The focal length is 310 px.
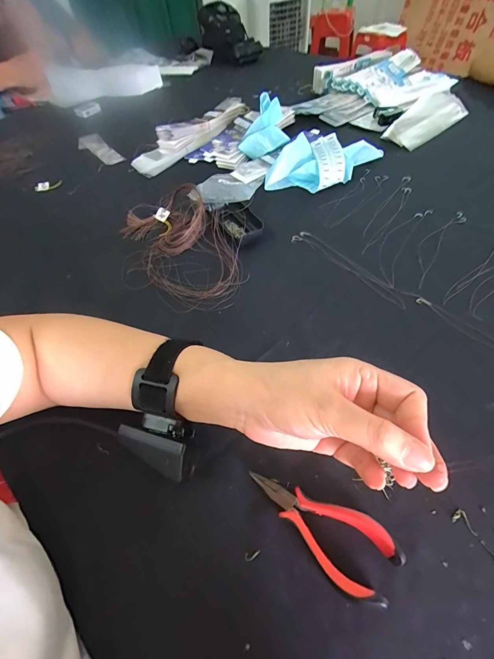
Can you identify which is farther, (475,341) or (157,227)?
(157,227)

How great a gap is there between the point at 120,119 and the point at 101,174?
0.462 metres

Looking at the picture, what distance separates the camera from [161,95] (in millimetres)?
884

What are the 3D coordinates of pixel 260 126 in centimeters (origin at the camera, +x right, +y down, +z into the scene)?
(2.5, -37.8, 57.4)

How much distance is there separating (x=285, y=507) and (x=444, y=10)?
2.924m

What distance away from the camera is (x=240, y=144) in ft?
1.824

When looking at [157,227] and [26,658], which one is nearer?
[26,658]

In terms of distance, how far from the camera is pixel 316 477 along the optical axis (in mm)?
260

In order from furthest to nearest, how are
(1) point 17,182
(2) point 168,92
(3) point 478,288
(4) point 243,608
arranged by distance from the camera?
(2) point 168,92
(1) point 17,182
(3) point 478,288
(4) point 243,608

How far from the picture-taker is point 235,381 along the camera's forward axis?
0.208 meters

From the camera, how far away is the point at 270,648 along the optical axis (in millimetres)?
200

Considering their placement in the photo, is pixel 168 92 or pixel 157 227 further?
pixel 168 92

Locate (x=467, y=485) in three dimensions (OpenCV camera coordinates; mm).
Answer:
(176, 124, 247)

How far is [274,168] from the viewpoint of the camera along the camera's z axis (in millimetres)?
513

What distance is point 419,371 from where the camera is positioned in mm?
310

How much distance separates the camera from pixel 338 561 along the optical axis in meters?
0.219

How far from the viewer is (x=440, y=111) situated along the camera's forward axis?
611mm

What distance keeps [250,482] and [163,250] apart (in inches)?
12.99

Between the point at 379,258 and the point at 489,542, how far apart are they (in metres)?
0.306

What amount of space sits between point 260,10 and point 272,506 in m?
2.116

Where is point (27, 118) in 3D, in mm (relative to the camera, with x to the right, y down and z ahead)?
(-556, -533, 781)

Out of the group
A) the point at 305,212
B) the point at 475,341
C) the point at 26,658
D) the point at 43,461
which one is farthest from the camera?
the point at 305,212

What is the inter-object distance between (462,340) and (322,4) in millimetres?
2552
